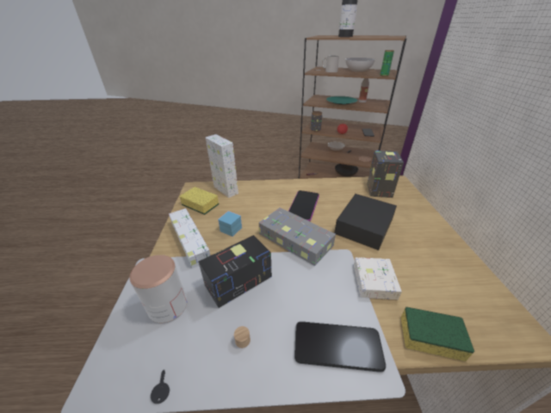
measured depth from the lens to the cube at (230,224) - 65.3 cm
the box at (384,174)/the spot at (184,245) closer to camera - the spot at (184,245)
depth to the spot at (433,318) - 44.9 cm
